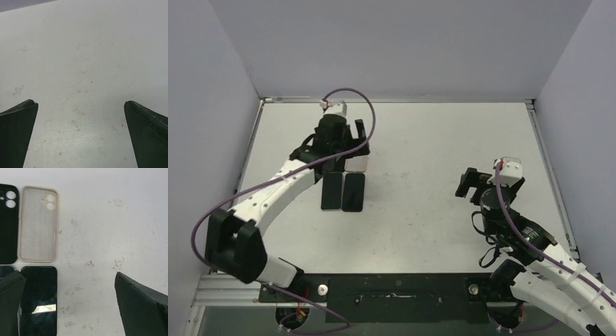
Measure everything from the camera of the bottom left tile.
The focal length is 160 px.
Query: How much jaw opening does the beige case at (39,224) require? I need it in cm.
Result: Roughly 7.6 centimetres
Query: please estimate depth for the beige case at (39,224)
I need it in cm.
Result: Roughly 31.8 centimetres
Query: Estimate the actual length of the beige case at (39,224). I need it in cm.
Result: Roughly 15.5 centimetres
